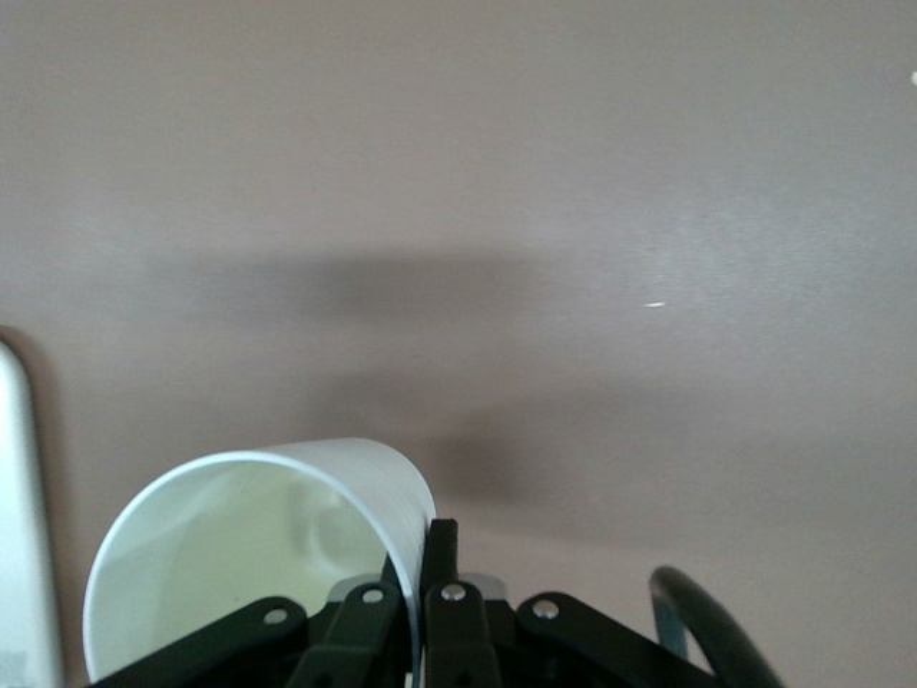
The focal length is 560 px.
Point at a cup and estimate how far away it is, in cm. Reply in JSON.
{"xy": [234, 529], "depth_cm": 16.6}
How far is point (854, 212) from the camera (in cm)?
21.4
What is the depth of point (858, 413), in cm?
22.1
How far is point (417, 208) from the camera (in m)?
0.239
